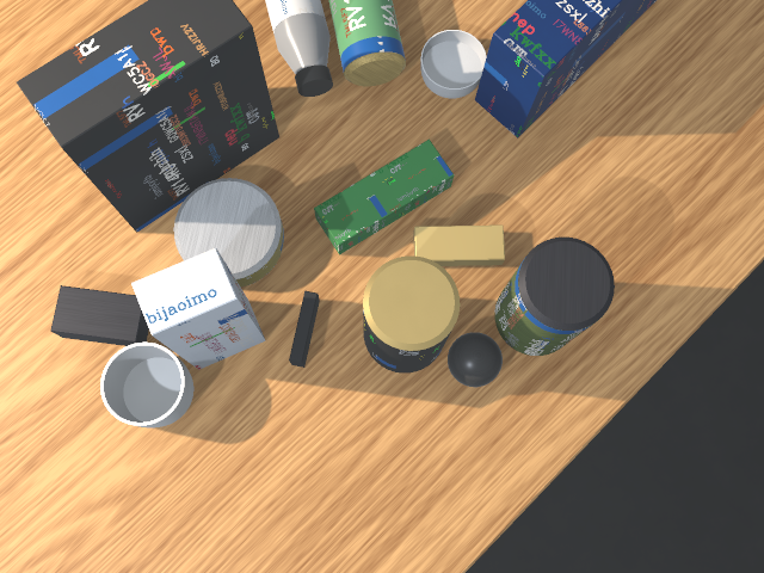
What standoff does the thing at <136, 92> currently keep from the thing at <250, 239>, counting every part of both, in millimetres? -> 9 mm.
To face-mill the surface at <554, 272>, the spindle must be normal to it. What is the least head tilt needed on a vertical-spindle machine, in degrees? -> 0 deg.
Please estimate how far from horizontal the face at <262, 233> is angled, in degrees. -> 0 deg.
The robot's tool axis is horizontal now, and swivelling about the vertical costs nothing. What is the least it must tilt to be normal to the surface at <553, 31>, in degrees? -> 90 deg.
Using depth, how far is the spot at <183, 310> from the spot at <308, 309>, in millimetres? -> 150 mm.
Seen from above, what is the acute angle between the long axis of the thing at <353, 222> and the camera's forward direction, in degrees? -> 53 deg.
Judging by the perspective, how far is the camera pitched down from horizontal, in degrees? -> 77 deg.
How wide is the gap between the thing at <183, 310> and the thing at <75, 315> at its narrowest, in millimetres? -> 26 mm.
